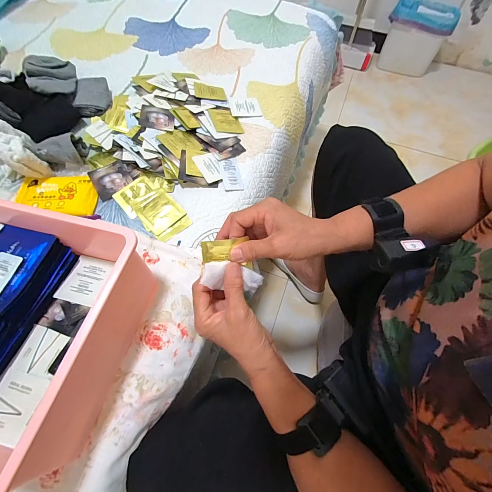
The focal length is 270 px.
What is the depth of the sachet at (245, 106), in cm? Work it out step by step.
Edge pixels: (229, 107), (260, 107)
Physical size: about 6.5 cm
Apparent size = 260 - 229 = 31 px
Depth = focal length * physical size / apparent size = 270 * 6.5 / 31 = 56.6 cm
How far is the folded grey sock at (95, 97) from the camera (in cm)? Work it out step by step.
Edge pixels: (92, 77), (92, 116)
Physical size: about 8.0 cm
Apparent size = 116 - 77 = 39 px
Depth = focal length * physical size / apparent size = 270 * 8.0 / 39 = 55.4 cm
